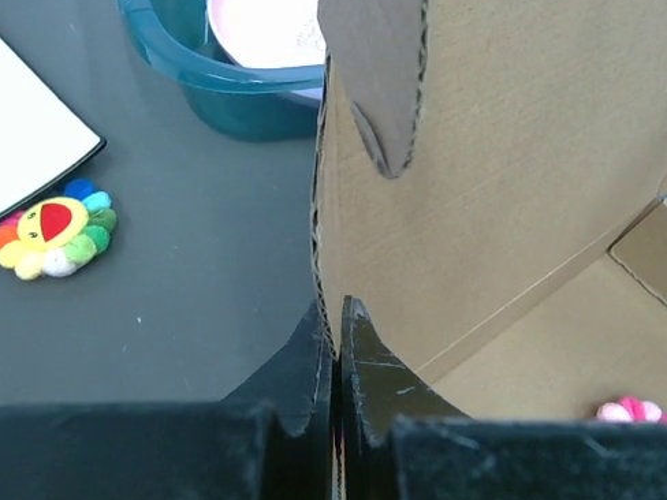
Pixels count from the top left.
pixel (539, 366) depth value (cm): 33.0
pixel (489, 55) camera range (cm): 14.3
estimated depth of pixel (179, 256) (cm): 33.3
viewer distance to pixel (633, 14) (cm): 17.4
